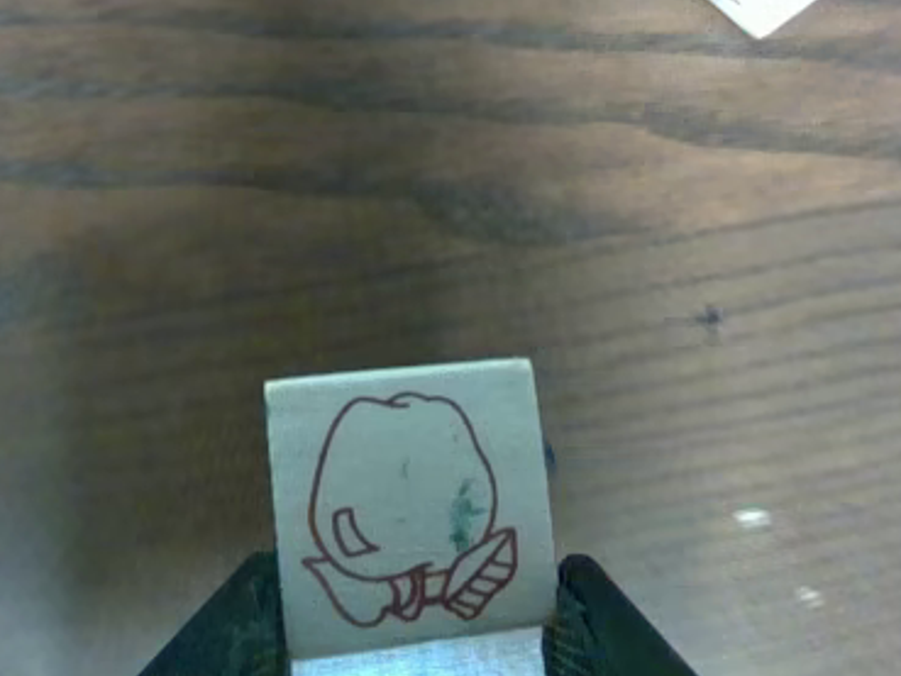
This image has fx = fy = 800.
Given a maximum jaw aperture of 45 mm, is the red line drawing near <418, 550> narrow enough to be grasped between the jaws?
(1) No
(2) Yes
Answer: (2) Yes
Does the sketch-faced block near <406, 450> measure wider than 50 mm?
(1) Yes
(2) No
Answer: (2) No
